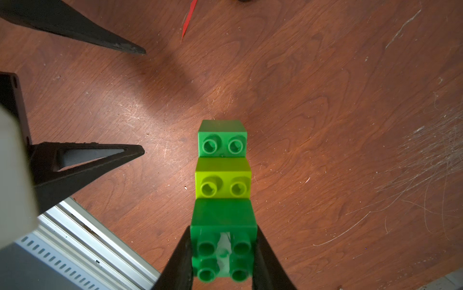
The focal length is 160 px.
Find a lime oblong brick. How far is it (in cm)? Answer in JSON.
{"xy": [222, 175], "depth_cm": 8.9}
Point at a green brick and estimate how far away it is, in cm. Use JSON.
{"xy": [222, 135], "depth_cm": 10.3}
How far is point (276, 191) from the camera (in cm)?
27.8
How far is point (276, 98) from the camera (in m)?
0.230
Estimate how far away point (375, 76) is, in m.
0.227
